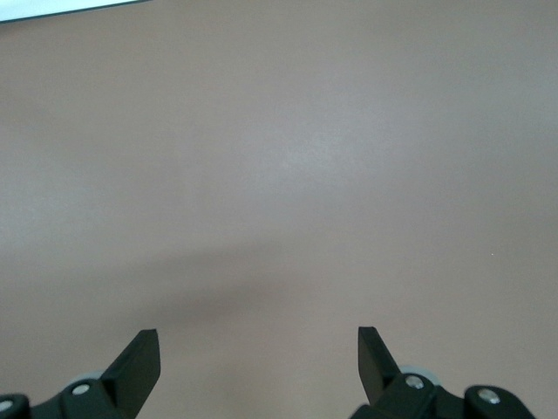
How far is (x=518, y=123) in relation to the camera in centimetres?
64.5

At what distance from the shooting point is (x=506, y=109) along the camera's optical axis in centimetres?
64.2

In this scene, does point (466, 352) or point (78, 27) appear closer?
point (78, 27)

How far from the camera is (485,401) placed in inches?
3.65

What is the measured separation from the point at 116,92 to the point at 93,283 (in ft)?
1.19

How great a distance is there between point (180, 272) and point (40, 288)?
267 mm

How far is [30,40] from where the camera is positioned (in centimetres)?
60.8

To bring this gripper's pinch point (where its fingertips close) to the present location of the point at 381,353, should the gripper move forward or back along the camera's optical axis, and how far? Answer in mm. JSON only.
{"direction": "back", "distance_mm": 41}

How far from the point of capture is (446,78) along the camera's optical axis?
25.00 inches

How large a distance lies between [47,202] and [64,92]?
0.21 m

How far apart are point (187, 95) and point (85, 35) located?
0.21 m

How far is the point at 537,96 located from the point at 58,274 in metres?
0.98

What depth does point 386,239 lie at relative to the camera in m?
0.65

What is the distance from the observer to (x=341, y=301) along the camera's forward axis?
0.66 m

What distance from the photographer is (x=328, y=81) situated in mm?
629

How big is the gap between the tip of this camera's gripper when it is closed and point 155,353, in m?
0.05

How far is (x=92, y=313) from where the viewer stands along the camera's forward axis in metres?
0.64

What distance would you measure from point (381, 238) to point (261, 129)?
0.31 metres

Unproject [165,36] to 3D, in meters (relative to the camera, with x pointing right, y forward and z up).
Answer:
(-0.213, 0.615, 0.321)

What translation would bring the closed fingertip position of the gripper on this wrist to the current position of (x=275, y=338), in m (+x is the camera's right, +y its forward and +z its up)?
(0.000, 0.498, -0.190)

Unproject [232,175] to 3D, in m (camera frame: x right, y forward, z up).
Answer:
(-0.092, 0.637, 0.067)

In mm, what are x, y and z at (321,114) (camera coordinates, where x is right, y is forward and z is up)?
(75, 633, 180)

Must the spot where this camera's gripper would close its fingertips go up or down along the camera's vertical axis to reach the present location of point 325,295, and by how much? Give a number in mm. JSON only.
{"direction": "down", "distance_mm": 105}

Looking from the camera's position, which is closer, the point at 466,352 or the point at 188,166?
the point at 188,166
